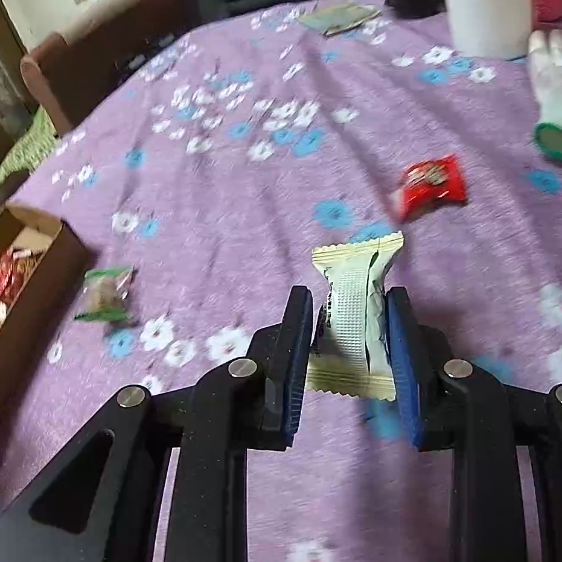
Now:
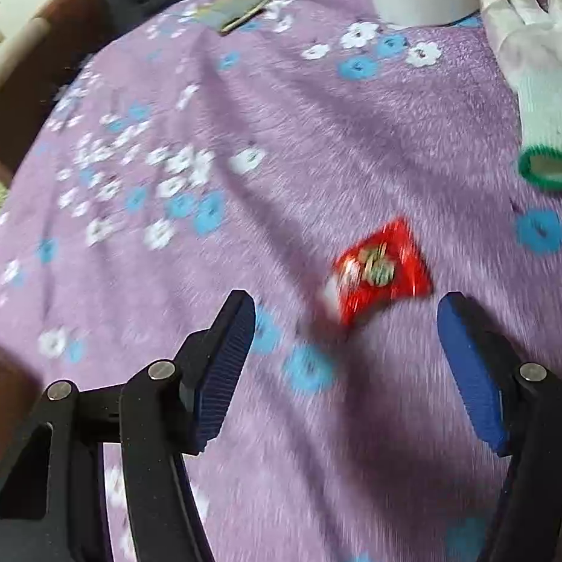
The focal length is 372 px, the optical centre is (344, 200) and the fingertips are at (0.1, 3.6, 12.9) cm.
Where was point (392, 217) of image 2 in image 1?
[447, 154]
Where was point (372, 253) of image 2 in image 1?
[432, 167]
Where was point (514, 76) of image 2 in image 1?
[541, 94]
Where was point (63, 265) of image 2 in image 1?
[150, 170]
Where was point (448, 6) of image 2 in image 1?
[506, 48]
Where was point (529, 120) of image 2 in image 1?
[544, 114]
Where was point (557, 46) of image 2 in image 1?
out of view
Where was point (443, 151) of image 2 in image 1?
[485, 129]
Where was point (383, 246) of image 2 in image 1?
[441, 165]
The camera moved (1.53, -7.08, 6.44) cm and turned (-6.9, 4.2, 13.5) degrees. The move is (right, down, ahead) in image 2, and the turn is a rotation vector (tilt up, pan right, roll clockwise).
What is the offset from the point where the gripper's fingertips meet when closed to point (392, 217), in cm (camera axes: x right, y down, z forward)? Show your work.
Same point in image 1: (447, 154)
Lens distortion: small
Without the rotation = (447, 154) rotated by (6.9, -4.2, -13.5) degrees = (402, 89)
Shift in y = 89 - 217 = -128 px
Pixels from centre = 89 - 200 = -111 px
Depth = (focal length * move down - pixels from centre * move ahead) / shift = (372 * (-7.08) - (-111) * 6.44) / (-128) = (-2633.76 - (-714.84)) / (-128) = -1918.92 / (-128) = 15.0 cm
Right of the camera = (x - centre x) * depth / focal length = (392 - 344) * 15.0 / 372 = 1.9 cm
Down from the camera = (y - centre y) * depth / focal length = (217 - 200) * 15.0 / 372 = 0.7 cm
Offset = (right, down, depth) - fingertips = (1.9, 0.7, 15.0) - (0.1, 3.6, 12.9) = (1.8, -2.9, 2.1) cm
Between the fingers? no
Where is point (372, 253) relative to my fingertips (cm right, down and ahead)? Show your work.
Same point in image 1: (432, 167)
Lens distortion: small
Without the rotation = (432, 167) rotated by (6.9, -4.2, -13.5) degrees = (390, 106)
Shift in y = 106 - 253 = -147 px
Pixels from centre = 106 - 200 = -94 px
Depth = (focal length * move down - pixels from centre * move ahead) / shift = (372 * (-7.08) - (-94) * 6.44) / (-147) = (-2633.76 - (-605.36)) / (-147) = -2028.4 / (-147) = 13.8 cm
Right of the camera = (x - centre x) * depth / focal length = (372 - 344) * 13.8 / 372 = 1.0 cm
Down from the camera = (y - centre y) * depth / focal length = (253 - 200) * 13.8 / 372 = 2.0 cm
Offset = (right, down, depth) - fingertips = (1.0, 2.0, 13.8) - (0.1, 3.6, 12.9) = (0.9, -1.6, 0.9) cm
Between the fingers? maybe
